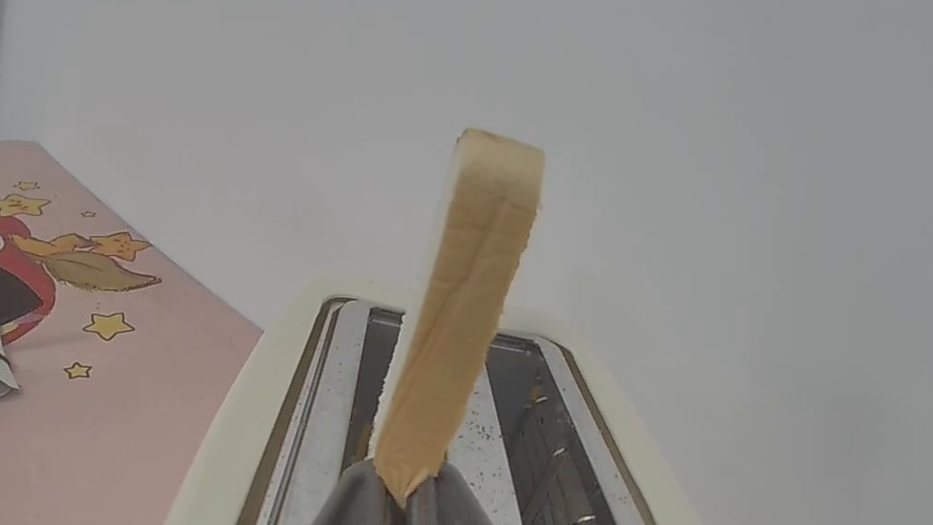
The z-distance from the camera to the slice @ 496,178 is 6 centimeters.
